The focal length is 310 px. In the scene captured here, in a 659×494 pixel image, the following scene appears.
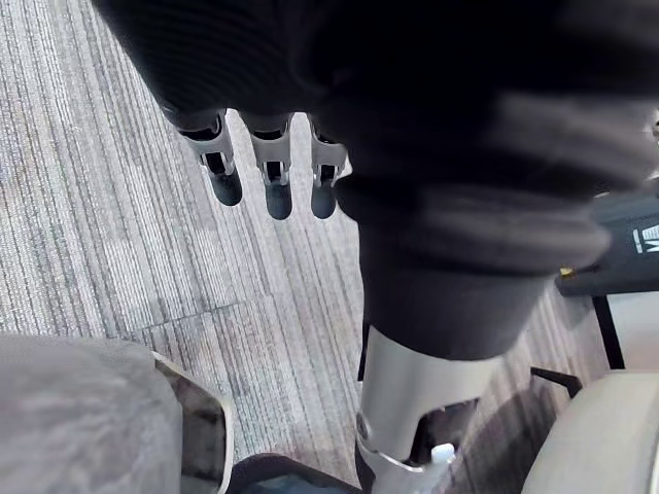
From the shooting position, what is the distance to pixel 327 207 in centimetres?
16.0

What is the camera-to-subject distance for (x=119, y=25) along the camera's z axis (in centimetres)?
5.7

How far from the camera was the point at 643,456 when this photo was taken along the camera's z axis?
0.419 m

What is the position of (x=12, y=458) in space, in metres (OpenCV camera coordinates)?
(-0.093, 0.058, 0.086)

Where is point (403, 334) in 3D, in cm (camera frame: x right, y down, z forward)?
(1.5, 1.8, 7.0)

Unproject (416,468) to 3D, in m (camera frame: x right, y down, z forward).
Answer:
(0.022, 0.059, 0.086)

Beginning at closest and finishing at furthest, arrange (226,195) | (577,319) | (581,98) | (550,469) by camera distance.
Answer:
1. (581,98)
2. (226,195)
3. (550,469)
4. (577,319)

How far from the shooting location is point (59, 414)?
10.0cm

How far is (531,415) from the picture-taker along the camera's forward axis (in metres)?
0.701

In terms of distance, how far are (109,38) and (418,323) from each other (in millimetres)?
511

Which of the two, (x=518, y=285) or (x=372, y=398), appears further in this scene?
(x=372, y=398)

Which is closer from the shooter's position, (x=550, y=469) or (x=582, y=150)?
(x=582, y=150)

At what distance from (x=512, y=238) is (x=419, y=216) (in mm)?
16

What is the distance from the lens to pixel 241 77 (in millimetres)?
63

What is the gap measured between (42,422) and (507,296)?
13.7 cm

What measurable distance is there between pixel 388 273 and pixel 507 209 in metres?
0.025

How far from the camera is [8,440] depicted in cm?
8.8

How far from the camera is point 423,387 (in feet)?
0.243

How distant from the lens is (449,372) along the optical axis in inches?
2.76

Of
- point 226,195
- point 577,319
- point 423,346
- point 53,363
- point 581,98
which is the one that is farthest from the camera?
point 577,319

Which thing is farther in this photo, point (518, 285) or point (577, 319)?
point (577, 319)

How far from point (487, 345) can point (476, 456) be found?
0.666m

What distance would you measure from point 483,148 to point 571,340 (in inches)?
40.92
